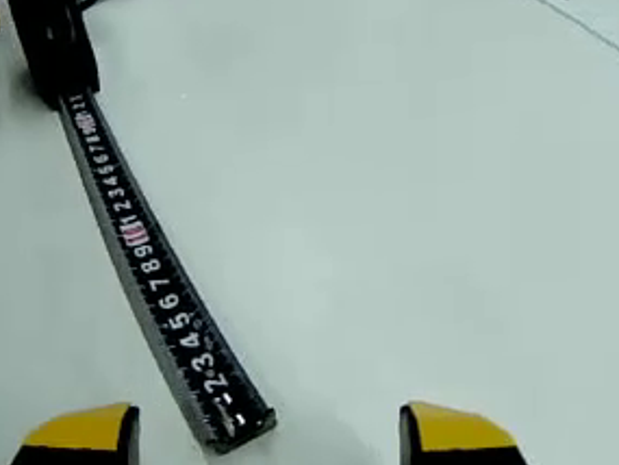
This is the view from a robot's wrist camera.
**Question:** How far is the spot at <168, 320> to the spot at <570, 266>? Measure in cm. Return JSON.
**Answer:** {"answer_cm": 18.9}

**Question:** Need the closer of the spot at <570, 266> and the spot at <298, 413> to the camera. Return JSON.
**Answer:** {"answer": "spot at <298, 413>"}

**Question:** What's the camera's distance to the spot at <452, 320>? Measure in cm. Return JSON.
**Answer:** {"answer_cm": 18.9}

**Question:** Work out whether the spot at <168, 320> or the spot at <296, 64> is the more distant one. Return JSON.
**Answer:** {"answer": "spot at <296, 64>"}

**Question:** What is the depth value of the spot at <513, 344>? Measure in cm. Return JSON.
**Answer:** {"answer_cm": 18.2}

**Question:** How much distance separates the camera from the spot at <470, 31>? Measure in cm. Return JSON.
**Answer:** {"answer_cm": 33.0}

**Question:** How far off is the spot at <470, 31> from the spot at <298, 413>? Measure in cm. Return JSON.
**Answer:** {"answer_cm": 31.3}

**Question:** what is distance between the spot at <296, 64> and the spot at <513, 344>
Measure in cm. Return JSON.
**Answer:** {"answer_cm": 22.1}

